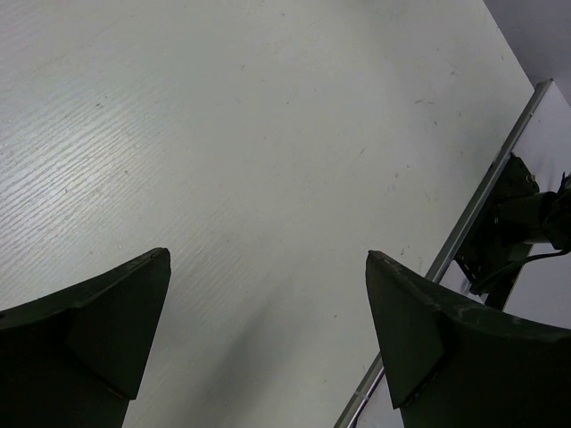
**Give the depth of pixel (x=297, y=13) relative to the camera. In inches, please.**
Roughly 13.8 in.

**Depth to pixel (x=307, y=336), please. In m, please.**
Roughly 0.324 m from the viewpoint.

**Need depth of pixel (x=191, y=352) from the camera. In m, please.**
The camera is 0.275 m from pixel (x=191, y=352).

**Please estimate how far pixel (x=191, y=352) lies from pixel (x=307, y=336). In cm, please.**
Estimated: 10.7 cm.

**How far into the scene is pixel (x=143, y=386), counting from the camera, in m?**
I'd say 0.258 m.

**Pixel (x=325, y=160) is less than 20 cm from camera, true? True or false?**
false

